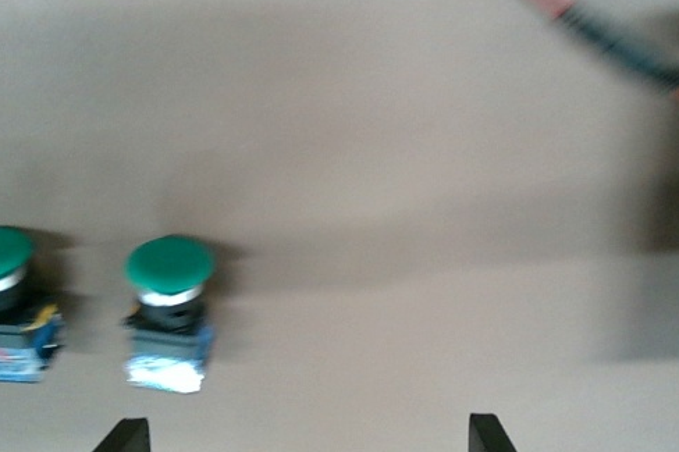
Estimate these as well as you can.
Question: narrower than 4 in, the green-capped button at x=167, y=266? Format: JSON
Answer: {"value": true}

